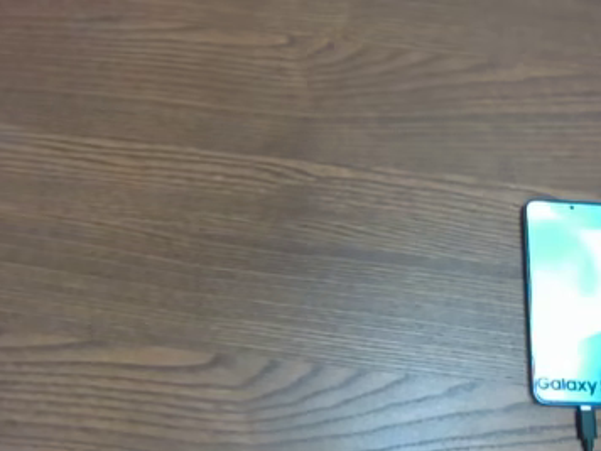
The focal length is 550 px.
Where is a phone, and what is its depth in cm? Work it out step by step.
Position in the image: (584, 374)
Opposite edges: (574, 201), (586, 405)
Size in pixels = sqrt((586 - 574)^2 + (405 - 201)^2) = 204 px
Real size: about 15.7 cm
Depth = focal length * real size / size in pixels = 550 * 15.7 / 204 = 42.3 cm
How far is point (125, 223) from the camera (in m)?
0.410
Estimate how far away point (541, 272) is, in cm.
40.8
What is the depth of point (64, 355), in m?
0.378
